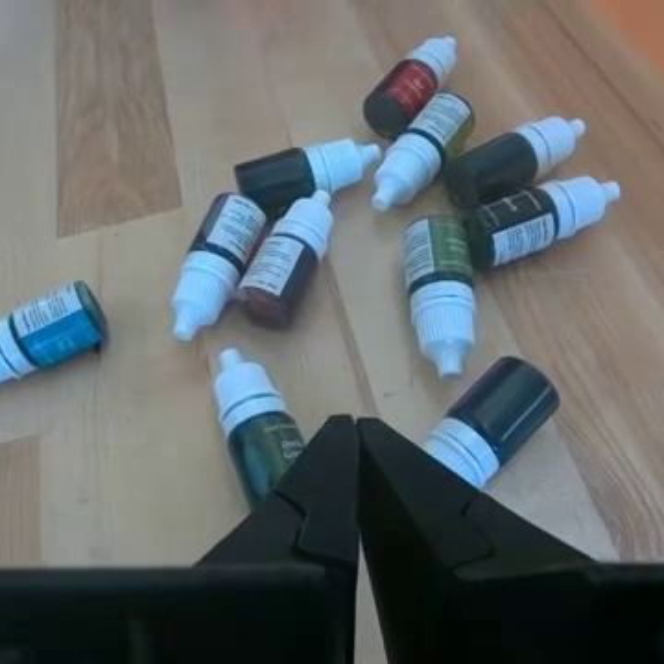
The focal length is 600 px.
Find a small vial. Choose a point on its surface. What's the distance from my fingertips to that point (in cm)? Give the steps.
Where the fingertips would meet: at (354, 437), depth: about 10.9 cm
Small vial: at (56, 325), depth: about 17.2 cm
Ahead = object depth - fingertip depth = 17.2 - 10.9 = 6.3 cm
Right of the fingertips: about -8.0 cm
Down from the fingertips: about -2.1 cm
Distance = sqrt(ahead^2 + right^2 + down^2) = sqrt(6.3^2 + (-8.0)^2 + (-2.1)^2) = 10.4 cm
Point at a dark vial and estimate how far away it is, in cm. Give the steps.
Position in the image: (506, 404)
Edge pixels: (465, 394), (521, 446)
Span in pixels = sqrt((521 - 465)^2 + (446 - 394)^2) = 76 px
Actual span: about 1.8 cm
Distance from the camera = focal length * actual span / span in pixels = 600 * 1.8 / 76 = 14.2 cm
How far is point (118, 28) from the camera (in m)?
0.275
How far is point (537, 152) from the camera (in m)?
0.188
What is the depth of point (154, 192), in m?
0.218
